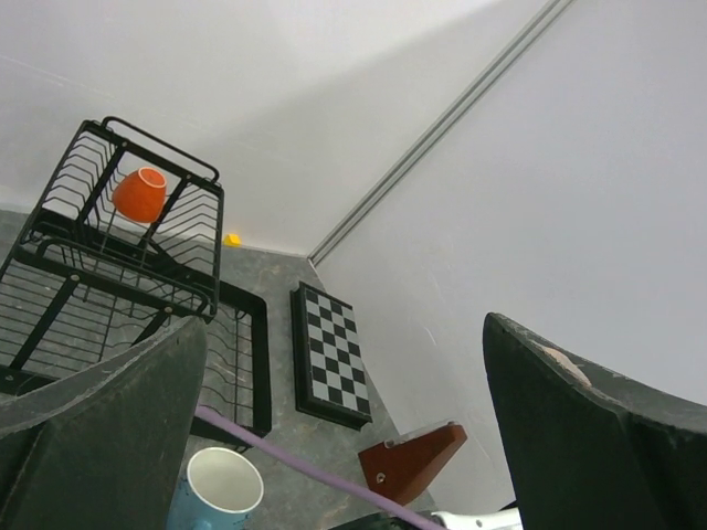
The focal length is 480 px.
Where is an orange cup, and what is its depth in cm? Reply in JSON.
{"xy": [137, 199], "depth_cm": 61.3}
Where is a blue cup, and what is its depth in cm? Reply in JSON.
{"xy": [219, 488], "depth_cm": 50.2}
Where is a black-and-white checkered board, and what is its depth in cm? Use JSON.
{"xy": [329, 372], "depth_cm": 94.7}
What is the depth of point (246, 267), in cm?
105.6
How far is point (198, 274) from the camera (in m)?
0.84
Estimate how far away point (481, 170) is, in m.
1.02
